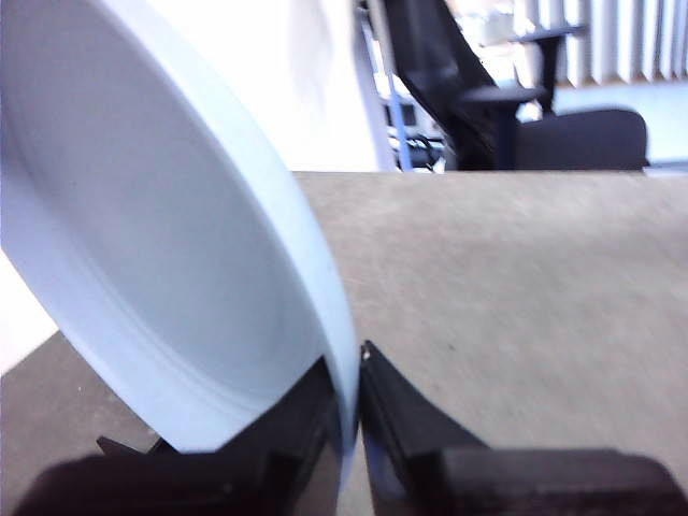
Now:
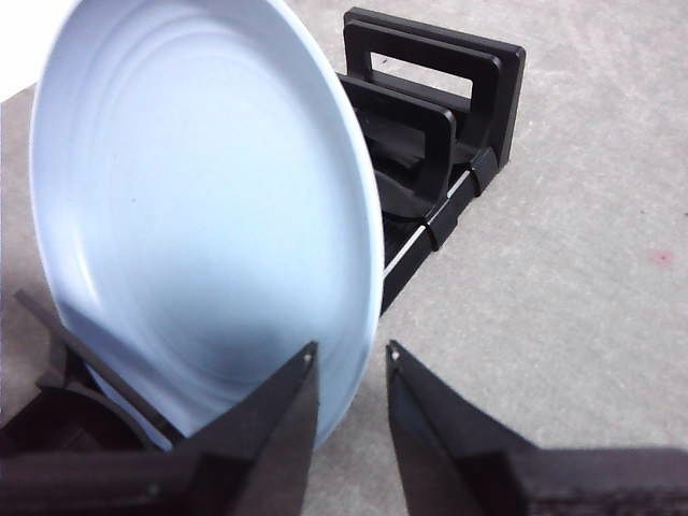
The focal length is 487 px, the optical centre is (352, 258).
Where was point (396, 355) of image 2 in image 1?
on the gripper
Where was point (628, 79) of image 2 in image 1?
[408, 300]
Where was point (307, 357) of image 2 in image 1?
on the gripper
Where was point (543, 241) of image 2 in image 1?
hidden
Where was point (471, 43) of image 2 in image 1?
hidden
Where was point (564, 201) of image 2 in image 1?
hidden
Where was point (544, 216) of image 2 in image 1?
hidden
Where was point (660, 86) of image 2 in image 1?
[425, 302]
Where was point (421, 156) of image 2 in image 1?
hidden
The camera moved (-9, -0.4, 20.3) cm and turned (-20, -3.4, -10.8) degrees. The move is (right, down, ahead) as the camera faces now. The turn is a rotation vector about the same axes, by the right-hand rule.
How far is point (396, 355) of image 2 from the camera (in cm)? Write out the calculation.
Match in image 1: it moves with the camera, so can't triangulate
Depth ≈ 11.9 cm
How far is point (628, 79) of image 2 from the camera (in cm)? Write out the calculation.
Match in image 1: (408, 300)
Lens distortion: small
Corrected for the turn = (408, 300) rotated by (20, 3.4, 10.8) degrees = (447, 141)
Shift in x = 447 - 628 = -181 px
Pixels from centre = 447 - 352 = 95 px
Depth = (focal length · move right - pixels from centre · move ahead) / shift = (487 · (-9) - 95 · 20.3) / (-181) = (-4383 - 1928.5) / (-181) = -6311.5 / (-181) = 34.9 cm
